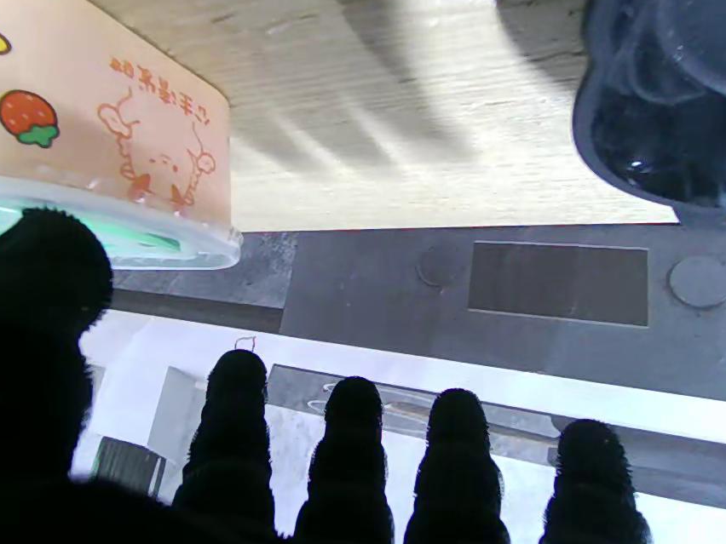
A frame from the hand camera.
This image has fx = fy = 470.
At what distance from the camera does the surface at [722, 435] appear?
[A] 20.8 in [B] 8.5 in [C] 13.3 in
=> C
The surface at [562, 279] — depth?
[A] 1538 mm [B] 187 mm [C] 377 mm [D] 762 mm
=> C
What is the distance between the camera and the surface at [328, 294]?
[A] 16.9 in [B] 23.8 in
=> A
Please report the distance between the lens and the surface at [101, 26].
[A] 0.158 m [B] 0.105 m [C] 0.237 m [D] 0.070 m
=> B
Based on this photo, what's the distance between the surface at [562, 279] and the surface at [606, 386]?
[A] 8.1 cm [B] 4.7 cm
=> A
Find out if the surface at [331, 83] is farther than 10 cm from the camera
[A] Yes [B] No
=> A
